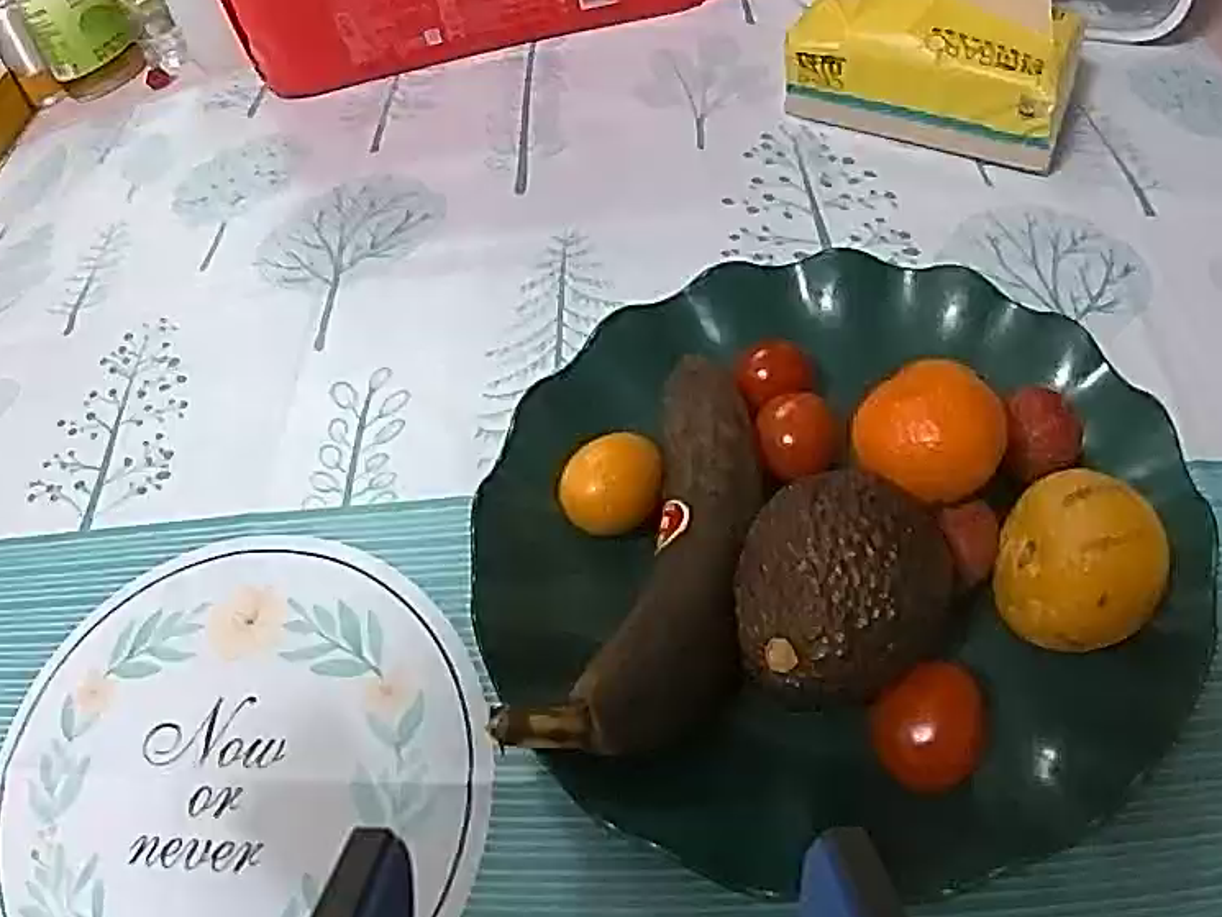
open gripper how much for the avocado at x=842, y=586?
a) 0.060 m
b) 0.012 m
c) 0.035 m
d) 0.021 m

a) 0.060 m

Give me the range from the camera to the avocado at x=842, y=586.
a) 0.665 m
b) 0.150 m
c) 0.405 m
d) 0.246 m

d) 0.246 m

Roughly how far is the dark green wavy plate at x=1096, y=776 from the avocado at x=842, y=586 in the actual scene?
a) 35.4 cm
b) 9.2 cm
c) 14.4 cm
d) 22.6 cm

b) 9.2 cm

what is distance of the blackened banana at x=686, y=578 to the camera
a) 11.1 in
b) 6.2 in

a) 11.1 in

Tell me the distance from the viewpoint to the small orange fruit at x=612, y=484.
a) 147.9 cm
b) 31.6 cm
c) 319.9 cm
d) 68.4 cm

b) 31.6 cm

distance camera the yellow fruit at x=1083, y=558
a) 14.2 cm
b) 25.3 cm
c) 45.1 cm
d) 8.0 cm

b) 25.3 cm

